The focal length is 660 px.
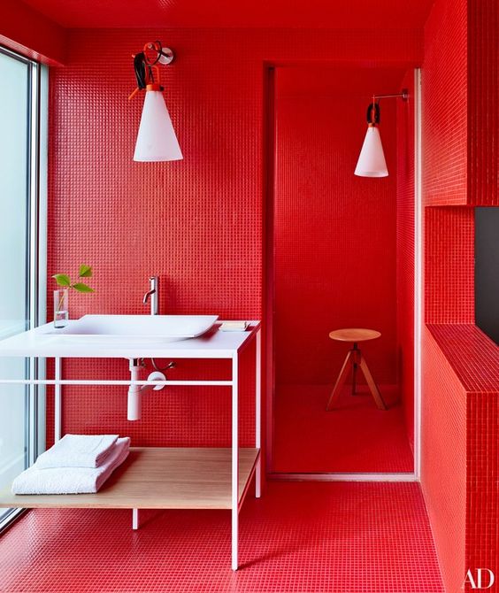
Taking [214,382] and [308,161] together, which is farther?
[308,161]

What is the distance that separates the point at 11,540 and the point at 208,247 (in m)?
1.74

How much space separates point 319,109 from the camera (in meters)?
5.36

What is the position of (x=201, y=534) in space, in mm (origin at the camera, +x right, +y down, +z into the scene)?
(-229, 1130, 3125)

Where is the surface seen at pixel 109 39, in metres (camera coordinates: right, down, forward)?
(-0.76, -1.39, 3.55)

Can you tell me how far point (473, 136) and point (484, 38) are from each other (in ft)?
1.22

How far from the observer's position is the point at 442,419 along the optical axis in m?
2.74

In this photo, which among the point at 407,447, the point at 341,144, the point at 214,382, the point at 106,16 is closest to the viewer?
the point at 214,382

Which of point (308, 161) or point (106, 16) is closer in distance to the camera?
point (106, 16)

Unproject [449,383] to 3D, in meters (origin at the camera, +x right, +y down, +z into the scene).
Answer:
(0.78, 0.34, 2.56)

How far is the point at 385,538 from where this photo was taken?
3033 mm

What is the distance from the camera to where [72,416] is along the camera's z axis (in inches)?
144

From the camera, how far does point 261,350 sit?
11.8 feet

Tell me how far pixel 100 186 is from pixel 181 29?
37.2 inches

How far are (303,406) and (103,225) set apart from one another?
2260 mm

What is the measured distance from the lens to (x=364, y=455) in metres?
4.08

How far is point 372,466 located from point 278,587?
1.40 meters

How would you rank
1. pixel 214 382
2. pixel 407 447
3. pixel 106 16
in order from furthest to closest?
pixel 407 447 → pixel 106 16 → pixel 214 382

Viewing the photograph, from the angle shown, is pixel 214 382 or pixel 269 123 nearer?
pixel 214 382

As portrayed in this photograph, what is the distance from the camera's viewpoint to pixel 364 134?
5.42 m

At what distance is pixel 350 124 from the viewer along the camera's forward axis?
5.41 meters

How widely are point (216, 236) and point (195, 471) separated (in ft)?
4.09

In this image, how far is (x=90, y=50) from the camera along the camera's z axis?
3559 mm
